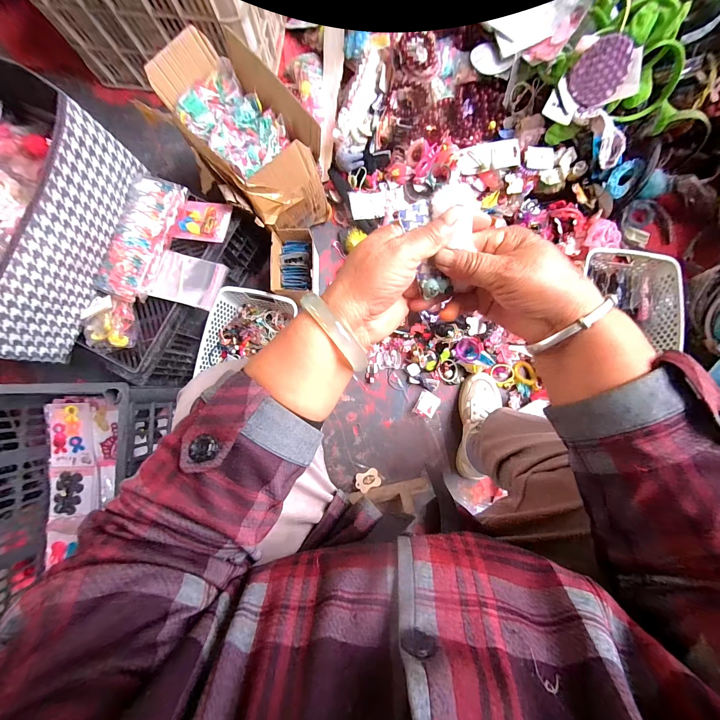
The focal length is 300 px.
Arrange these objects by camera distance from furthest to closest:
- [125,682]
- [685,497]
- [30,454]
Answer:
[30,454] > [685,497] > [125,682]

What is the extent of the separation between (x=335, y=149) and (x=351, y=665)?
0.910 meters

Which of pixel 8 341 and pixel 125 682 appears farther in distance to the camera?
pixel 8 341

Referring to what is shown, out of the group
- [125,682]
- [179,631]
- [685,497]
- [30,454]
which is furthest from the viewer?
[30,454]

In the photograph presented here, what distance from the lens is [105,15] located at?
2.227 ft

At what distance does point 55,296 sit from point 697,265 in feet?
4.574

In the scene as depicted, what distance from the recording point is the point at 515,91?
2.345 feet

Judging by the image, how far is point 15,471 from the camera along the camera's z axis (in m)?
0.643

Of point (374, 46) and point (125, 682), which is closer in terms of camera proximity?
point (125, 682)

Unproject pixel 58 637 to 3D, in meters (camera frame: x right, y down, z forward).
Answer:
(-0.150, 0.138, 0.150)

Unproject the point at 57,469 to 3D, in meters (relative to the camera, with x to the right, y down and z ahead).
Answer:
(-0.681, 0.246, 0.680)

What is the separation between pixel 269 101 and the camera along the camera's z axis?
58.0 cm

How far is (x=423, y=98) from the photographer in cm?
68.8

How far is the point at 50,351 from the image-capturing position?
21.19 inches

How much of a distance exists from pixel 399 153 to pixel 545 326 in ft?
2.320

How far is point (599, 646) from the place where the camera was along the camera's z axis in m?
0.162

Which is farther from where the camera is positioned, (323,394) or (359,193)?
(359,193)

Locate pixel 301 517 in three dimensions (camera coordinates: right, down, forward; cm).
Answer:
(-6.2, 16.7, 32.2)

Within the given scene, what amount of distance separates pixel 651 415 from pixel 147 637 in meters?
0.322

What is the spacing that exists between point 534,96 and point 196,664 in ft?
3.471

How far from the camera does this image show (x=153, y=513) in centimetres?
19.8

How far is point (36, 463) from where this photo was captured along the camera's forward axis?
68.6 cm

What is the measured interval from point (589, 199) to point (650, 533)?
0.826 metres
